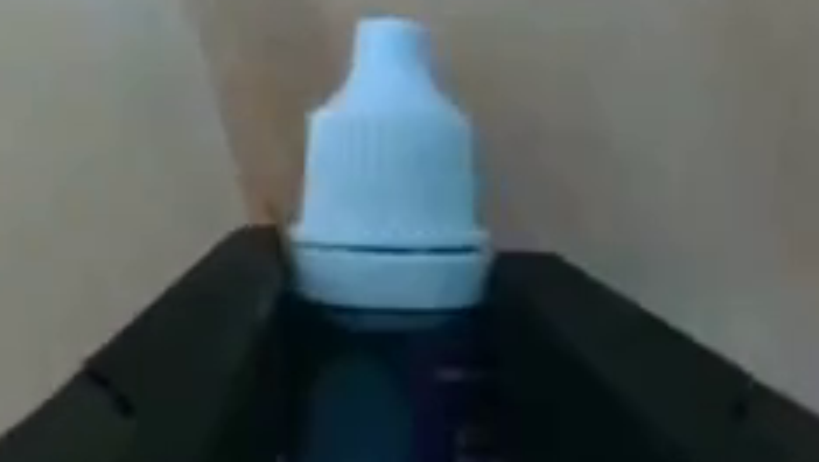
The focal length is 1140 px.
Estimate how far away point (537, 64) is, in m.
0.128
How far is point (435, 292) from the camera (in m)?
0.094
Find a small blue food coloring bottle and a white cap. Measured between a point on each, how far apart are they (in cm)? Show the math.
Small blue food coloring bottle: pixel (379, 365), depth ≈ 9.5 cm
White cap: pixel (390, 162), depth ≈ 9.8 cm
Offset in the image plane ≈ 1.7 cm
Depth offset = 9.8 − 9.5 = 0.3 cm
Distance = √(offset in the image plane² + depth offset²) = √(1.7² + 0.3²) = 1.7 cm
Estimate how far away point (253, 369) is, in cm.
7.9
